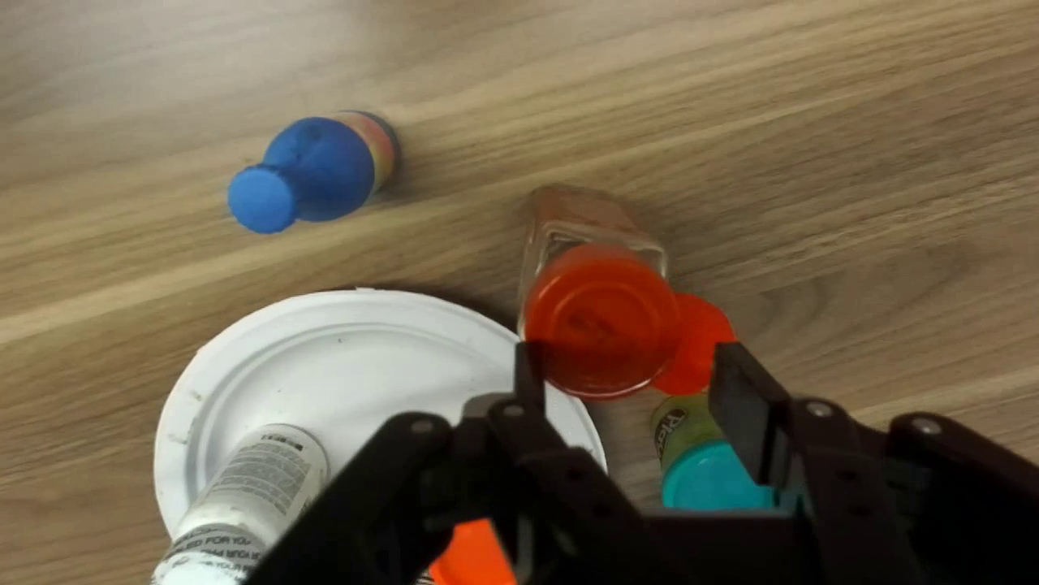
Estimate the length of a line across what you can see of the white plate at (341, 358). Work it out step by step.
Physical size ≈ 16.7 cm
Edge pixels: (156, 441), (494, 322)
Apparent size = √((494 - 156)² + (441 - 322)²) = 358 px
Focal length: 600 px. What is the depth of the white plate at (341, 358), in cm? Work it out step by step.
Depth = focal length · physical size / apparent size = 600 · 16.7 / 358 = 28.0 cm
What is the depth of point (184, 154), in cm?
25.1
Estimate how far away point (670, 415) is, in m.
0.284
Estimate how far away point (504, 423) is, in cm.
12.0
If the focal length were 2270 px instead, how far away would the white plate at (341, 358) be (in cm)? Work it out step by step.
Depth = focal length · physical size / apparent size = 2270 · 16.7 / 358 = 105.9 cm
